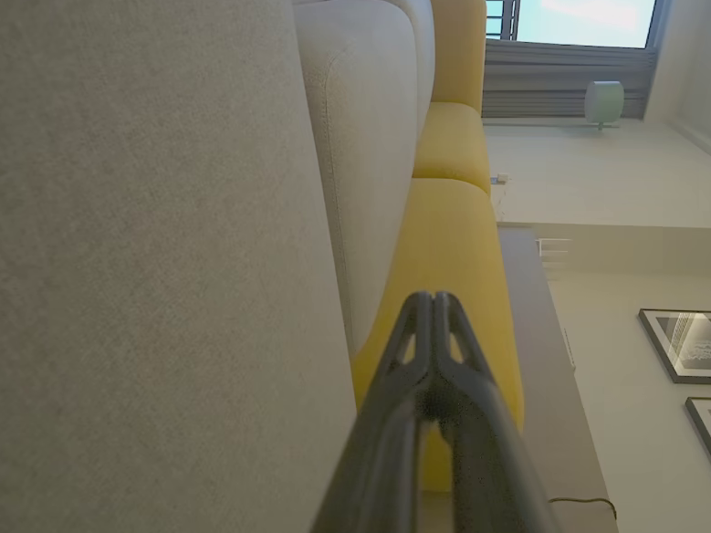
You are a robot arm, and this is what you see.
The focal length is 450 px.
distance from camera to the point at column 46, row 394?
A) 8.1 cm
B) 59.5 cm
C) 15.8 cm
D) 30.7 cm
C)
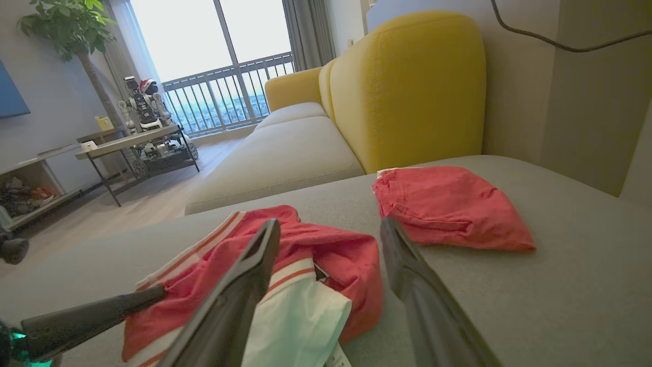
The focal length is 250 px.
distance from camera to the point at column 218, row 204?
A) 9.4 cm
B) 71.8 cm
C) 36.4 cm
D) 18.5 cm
B)
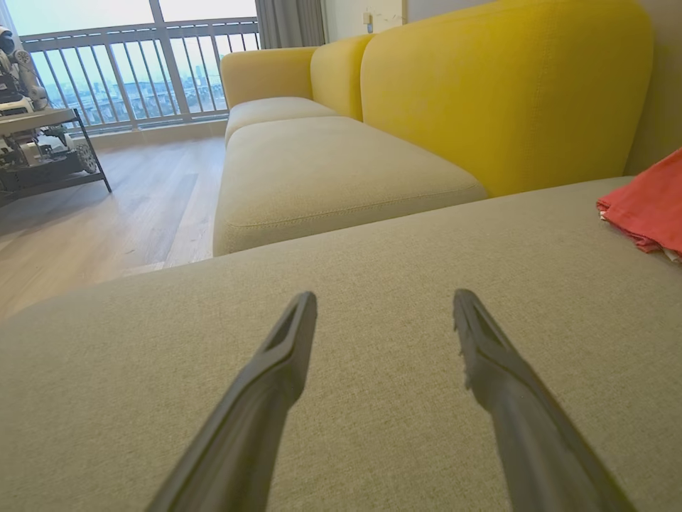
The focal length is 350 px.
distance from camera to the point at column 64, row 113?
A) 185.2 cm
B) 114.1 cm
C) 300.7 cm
A)
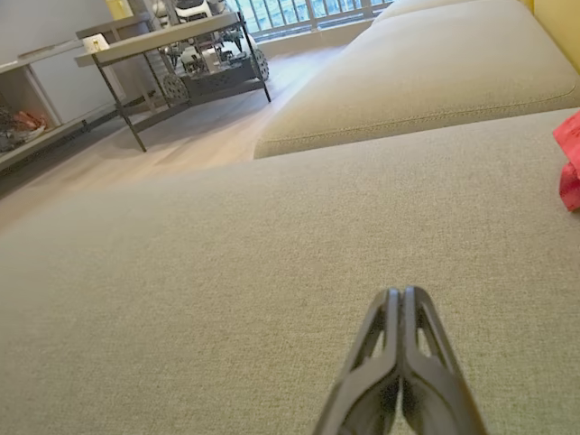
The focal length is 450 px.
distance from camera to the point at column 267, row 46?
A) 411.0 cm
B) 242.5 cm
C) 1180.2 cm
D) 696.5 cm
A)
